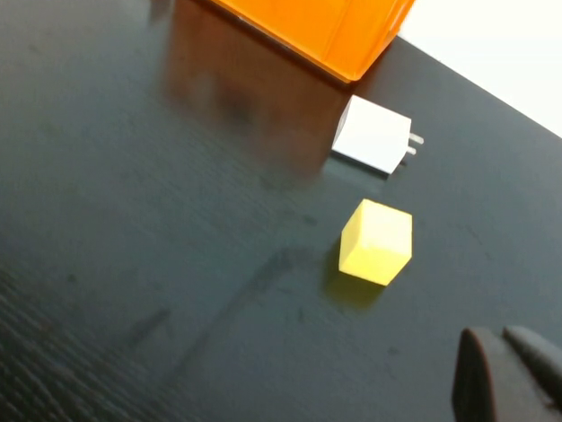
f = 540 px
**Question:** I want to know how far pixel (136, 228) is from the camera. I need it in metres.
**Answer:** 0.328

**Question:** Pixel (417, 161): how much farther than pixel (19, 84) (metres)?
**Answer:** 0.097

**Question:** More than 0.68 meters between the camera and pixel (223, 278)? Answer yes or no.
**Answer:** No.

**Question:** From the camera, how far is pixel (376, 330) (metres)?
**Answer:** 0.341

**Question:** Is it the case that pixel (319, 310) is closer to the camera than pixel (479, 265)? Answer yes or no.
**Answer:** Yes.

